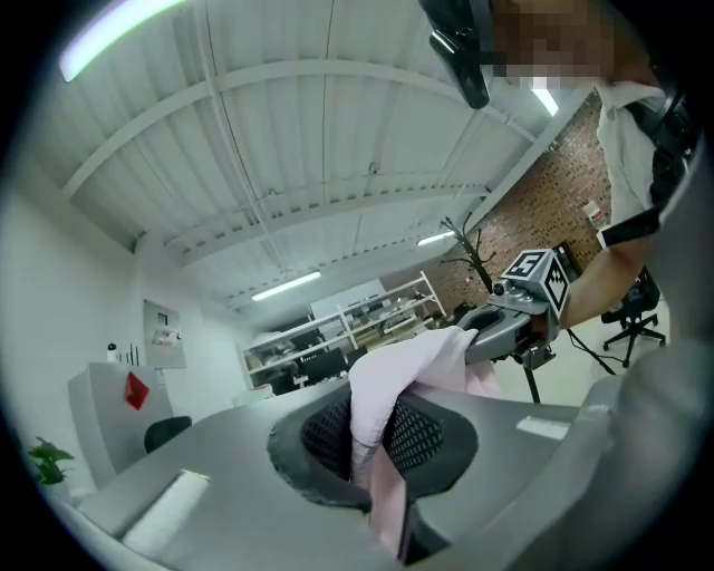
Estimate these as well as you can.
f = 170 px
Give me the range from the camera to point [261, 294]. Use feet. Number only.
8.0
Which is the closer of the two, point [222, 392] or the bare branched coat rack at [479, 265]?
bare branched coat rack at [479, 265]
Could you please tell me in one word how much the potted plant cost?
Unknown
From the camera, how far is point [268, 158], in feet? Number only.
3.8
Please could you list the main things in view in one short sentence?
I can see pale pink fabric, gripper jaws, a person, a device with black-and-white markers, shelves, a plant, an office chair, ceiling lights and a brick wall.
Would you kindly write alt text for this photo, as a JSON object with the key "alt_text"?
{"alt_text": "Fisheye view from a gripper holding pale pink fabric in a room with a white ceiling and a brick wall, with a person at the right."}
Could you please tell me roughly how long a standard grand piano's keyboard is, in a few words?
About 1.2 metres
